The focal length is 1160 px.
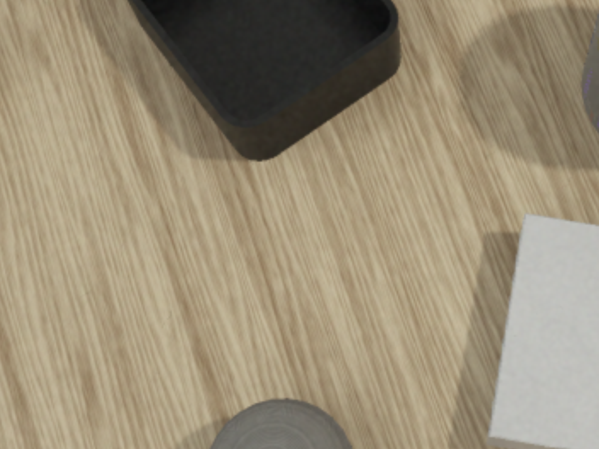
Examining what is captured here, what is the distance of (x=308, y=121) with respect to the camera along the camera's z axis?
0.59 metres

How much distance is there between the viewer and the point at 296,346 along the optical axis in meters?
0.57

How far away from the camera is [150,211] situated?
0.60 metres

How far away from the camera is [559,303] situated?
52.9 centimetres

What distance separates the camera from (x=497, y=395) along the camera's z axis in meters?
0.52

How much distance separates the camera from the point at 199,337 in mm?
576

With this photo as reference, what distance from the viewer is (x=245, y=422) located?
503 millimetres
